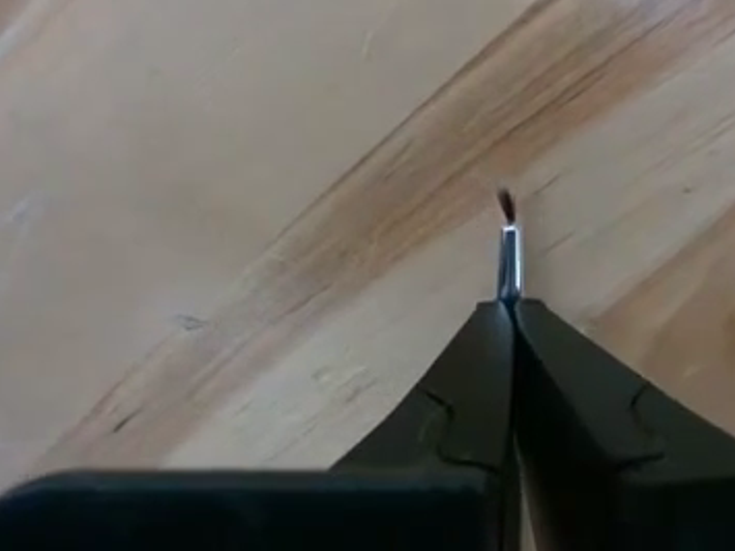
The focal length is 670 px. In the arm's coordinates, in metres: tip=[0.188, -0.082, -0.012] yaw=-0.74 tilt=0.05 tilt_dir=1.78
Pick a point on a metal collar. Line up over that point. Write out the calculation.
Metal collar: at (508, 270)
Where the gripper would land: (509, 314)
Gap right in the image ≈ -0.001 m
Gap up in the image ≈ 0.009 m
Image right, in the arm's axes = (cos(yaw), sin(yaw)) = (cos(-0.74), sin(-0.74)) = (0.738, -0.674)
Image up, in the arm's axes = (-sin(yaw), cos(yaw)) = (0.674, 0.738)
Move = gap right × image right + gap up × image up = -0.001 × (0.738, -0.674) + 0.009 × (0.674, 0.738) = (0.005, 0.007) m
Target = tip + move = (0.188, -0.082) + (0.005, 0.007) = (0.193, -0.075) m
Distance to move = √(0.005² + 0.007²) = 0.009 m
Lined up before moving (within 0.02 m)? 0.009 < 0.02, so yes
